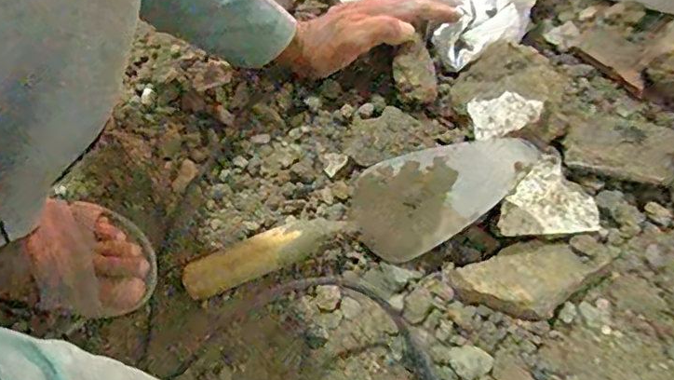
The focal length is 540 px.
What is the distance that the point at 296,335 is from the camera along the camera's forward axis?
491mm

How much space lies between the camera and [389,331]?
47.2cm

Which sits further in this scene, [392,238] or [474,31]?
[474,31]

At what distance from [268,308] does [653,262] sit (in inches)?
13.55

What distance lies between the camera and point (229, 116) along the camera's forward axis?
553mm

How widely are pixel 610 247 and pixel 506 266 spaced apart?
10.2 cm

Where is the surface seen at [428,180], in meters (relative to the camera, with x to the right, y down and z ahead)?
(0.077, -0.009, 0.486)

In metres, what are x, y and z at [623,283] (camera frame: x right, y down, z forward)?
(0.246, 0.080, 0.516)

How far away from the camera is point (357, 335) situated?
479 millimetres

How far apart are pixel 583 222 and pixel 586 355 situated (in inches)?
4.42

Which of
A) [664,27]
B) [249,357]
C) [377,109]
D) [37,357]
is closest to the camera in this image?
[37,357]

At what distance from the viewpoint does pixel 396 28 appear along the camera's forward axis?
50.1 centimetres

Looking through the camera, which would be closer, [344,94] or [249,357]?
[249,357]

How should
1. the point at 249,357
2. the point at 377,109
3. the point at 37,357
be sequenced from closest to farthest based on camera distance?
1. the point at 37,357
2. the point at 249,357
3. the point at 377,109

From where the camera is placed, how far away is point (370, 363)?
1.538 ft

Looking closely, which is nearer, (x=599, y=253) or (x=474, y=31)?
(x=599, y=253)

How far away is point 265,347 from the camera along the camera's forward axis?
48.8 centimetres

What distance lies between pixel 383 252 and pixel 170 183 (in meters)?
0.212

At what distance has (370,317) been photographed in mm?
481

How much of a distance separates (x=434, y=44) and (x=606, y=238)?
0.245 m

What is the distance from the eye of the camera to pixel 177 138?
0.539 meters

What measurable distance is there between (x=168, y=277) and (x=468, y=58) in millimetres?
370

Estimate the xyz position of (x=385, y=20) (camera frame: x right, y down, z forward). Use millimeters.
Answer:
(44, -157, 502)
